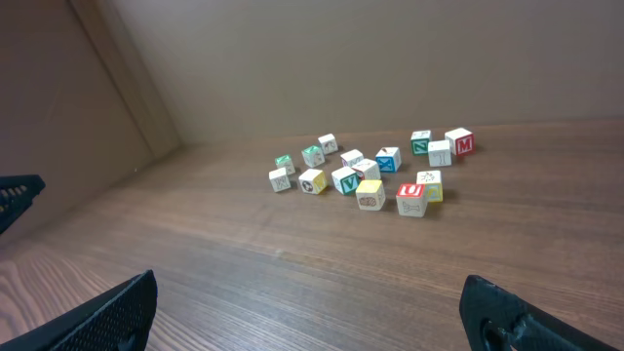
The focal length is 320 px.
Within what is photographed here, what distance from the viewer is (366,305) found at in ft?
0.99

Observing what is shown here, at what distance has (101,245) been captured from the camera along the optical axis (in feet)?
1.92

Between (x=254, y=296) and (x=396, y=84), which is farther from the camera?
(x=396, y=84)

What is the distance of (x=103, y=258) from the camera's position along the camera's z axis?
1.754 ft

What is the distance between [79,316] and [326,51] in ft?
2.13

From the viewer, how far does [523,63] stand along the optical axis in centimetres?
48.5

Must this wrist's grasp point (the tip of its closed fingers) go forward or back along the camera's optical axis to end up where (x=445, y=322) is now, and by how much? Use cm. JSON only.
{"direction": "forward", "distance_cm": 17.0}

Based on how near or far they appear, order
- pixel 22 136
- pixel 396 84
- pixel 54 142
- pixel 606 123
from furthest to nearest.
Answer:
1. pixel 54 142
2. pixel 22 136
3. pixel 396 84
4. pixel 606 123

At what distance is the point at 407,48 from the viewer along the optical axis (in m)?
0.56

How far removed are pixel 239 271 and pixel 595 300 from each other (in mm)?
351

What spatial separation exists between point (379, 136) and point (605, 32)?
0.36m

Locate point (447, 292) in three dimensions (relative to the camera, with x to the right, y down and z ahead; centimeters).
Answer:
(12.7, 10.8, 28.9)

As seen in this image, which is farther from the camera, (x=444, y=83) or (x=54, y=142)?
(x=54, y=142)

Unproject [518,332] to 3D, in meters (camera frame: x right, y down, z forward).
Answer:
(0.047, 0.035, 0.070)

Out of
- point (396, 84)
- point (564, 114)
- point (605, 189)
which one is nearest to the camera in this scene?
point (605, 189)

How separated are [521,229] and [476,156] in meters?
0.17

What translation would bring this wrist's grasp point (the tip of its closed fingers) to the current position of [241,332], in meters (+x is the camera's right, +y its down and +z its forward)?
(-0.068, 0.125, 0.223)

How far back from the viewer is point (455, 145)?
0.48 metres

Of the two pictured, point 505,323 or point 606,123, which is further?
point 606,123

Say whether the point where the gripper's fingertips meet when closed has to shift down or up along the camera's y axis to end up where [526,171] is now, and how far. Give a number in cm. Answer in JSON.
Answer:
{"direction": "up", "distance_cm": 4.0}

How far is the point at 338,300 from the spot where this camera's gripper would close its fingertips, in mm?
243

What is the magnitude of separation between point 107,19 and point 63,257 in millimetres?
703

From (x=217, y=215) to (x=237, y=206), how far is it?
0.122 feet

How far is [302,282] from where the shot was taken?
1.160 feet

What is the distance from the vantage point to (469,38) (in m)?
0.51

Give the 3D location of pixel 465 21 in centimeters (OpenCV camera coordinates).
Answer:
(24.8, -24.2, 49.6)

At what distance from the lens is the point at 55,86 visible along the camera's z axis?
2.659 ft
